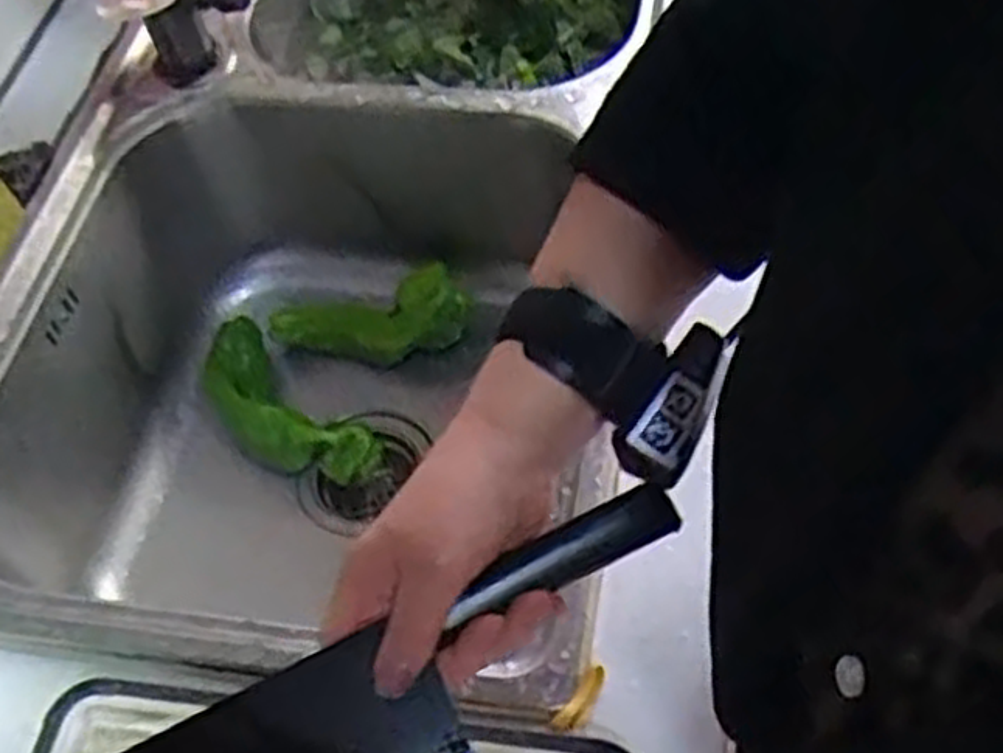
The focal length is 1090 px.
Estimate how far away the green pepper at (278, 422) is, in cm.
87.3
